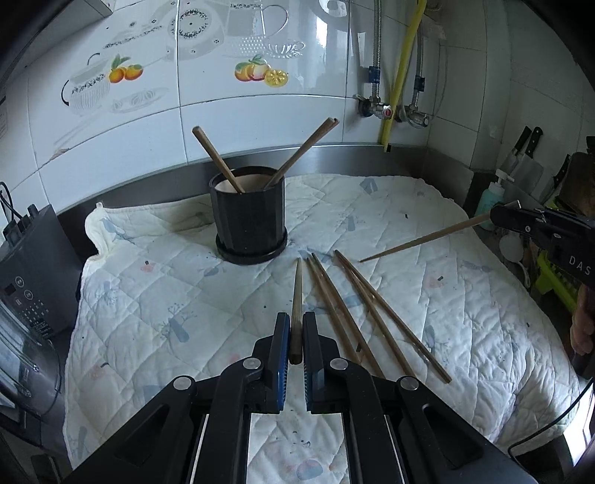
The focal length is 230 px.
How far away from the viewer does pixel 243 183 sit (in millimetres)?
337

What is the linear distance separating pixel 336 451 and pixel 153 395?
7.21 inches

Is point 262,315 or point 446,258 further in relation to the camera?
point 446,258

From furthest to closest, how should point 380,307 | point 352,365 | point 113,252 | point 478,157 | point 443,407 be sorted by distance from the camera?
point 478,157 > point 113,252 > point 380,307 > point 352,365 > point 443,407

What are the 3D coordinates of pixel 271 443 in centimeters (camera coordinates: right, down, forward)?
(-2.3, 15.9, 14.9)

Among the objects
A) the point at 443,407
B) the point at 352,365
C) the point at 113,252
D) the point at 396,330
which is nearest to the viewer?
the point at 443,407

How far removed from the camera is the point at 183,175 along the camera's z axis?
0.34 meters

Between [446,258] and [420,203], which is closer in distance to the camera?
[446,258]

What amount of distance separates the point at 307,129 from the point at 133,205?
365 mm

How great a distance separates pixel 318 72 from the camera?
0.33 metres

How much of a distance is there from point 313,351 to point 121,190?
0.41 meters

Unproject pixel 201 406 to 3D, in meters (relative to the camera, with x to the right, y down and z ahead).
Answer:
(-0.034, 0.052, 0.062)

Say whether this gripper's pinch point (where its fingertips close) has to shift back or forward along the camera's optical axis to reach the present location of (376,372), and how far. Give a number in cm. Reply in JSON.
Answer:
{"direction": "forward", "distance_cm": 6.9}

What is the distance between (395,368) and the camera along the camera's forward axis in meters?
0.20

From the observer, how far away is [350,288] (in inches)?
11.36

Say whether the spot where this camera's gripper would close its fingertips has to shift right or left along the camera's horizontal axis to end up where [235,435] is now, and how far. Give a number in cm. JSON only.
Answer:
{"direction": "left", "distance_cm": 1.7}

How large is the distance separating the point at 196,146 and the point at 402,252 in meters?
0.40

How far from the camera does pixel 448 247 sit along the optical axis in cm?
36.0

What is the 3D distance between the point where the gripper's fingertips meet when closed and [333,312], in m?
0.14

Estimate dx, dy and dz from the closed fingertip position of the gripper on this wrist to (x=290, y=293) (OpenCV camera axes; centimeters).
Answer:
(-0.9, 0.8, 15.1)

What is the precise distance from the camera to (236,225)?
0.28 meters

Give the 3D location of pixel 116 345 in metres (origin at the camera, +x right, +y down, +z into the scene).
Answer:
(-0.223, 0.107, 0.200)

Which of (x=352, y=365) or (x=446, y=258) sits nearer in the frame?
(x=352, y=365)

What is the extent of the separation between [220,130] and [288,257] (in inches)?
10.19

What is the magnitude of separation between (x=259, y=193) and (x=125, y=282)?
0.25 metres

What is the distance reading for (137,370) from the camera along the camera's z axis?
0.600 feet

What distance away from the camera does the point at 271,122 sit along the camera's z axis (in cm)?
37.4
